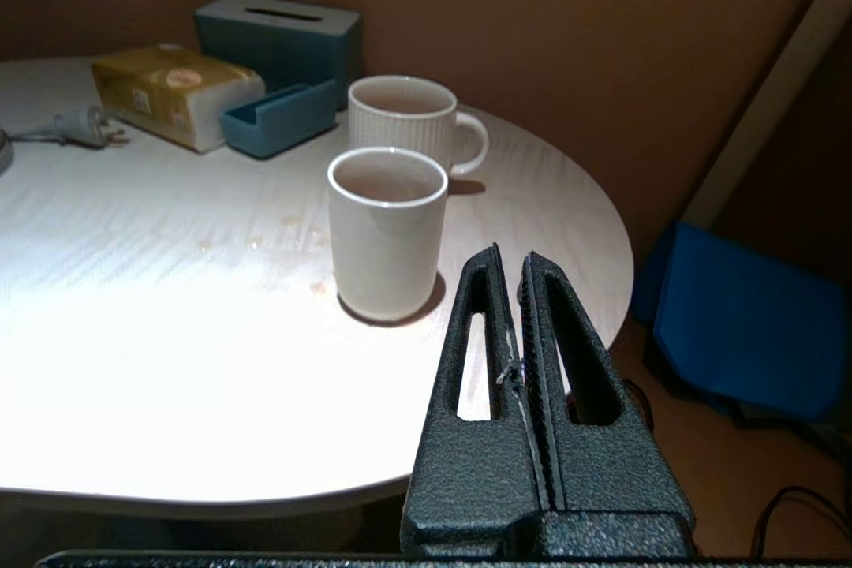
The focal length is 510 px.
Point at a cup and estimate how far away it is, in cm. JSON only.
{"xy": [407, 117], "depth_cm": 39.9}
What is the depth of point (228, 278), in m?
0.377
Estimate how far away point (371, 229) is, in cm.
29.4
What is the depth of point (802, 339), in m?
0.743
